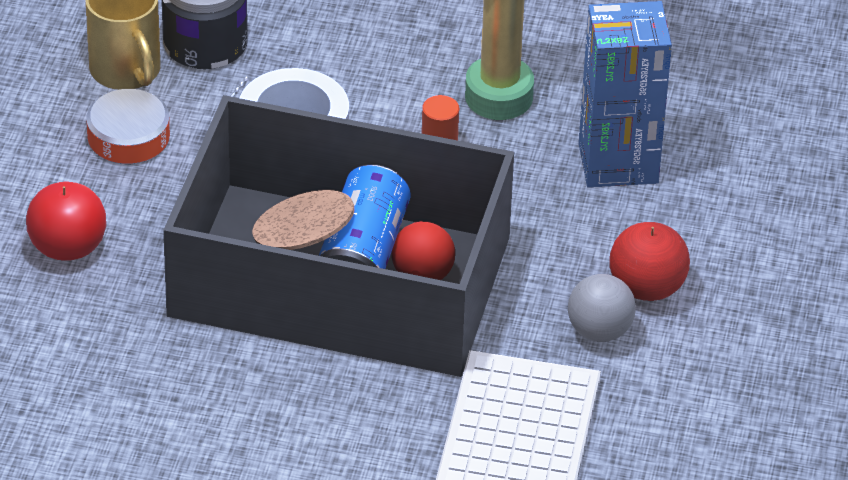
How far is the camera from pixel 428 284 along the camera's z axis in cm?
345.7

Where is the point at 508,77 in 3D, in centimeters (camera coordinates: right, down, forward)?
(8.8, -16.9, 377.1)

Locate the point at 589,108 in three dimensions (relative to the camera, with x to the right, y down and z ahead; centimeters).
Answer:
(16.7, -13.3, 367.5)

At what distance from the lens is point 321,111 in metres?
3.78

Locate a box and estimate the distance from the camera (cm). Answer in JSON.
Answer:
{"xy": [624, 93], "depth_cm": 363.9}

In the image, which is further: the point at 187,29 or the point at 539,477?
the point at 187,29

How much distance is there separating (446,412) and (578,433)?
0.13 metres

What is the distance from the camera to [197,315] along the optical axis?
3571mm

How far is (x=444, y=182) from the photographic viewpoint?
143.01 inches

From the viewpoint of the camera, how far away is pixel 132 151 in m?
3.72

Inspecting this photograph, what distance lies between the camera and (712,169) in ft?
12.31

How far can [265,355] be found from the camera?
3.55 metres

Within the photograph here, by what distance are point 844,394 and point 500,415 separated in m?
0.34

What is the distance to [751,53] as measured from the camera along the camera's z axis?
3.88 metres

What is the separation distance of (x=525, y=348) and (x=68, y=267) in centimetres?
46.6

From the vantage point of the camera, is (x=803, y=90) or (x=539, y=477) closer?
(x=539, y=477)

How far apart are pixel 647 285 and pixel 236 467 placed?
0.45m
